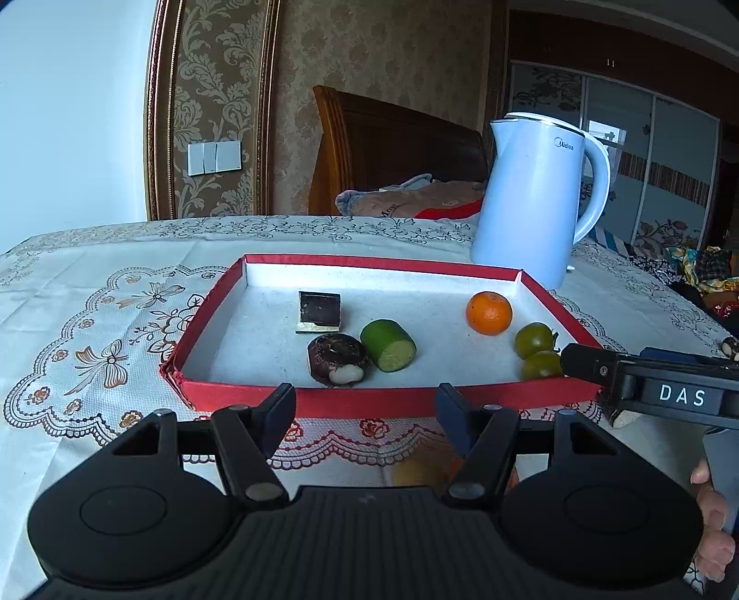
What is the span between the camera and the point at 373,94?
1.35 metres

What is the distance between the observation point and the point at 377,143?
132.0cm

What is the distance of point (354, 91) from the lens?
4.108 ft

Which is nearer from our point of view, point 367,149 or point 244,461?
point 244,461

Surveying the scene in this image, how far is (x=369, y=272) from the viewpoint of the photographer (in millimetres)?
360

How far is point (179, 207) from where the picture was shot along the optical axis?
2.697 ft

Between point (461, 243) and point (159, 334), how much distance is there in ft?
1.55

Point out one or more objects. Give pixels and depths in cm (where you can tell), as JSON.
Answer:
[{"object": "dark cut cylinder", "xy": [320, 309], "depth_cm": 27.0}, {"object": "floral lace cloth", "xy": [93, 323]}, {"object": "red-rimmed tray", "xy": [370, 400], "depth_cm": 19.5}, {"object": "pale blue electric kettle", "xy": [536, 203], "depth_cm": 39.7}]

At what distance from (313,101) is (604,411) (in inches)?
50.63

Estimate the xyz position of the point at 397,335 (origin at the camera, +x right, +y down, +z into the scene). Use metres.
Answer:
(0.022, 0.020, 0.240)

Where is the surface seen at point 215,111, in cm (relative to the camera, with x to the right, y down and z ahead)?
(-42.0, -54.7, 78.9)

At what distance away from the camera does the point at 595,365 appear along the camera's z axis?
0.15 metres

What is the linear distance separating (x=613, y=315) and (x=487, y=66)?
8.921 feet

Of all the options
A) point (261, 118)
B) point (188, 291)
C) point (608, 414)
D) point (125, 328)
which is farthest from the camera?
point (261, 118)

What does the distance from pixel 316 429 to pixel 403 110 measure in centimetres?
166.1

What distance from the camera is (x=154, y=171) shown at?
2.342 ft

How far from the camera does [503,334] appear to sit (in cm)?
31.1

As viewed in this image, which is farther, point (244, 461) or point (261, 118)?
point (261, 118)
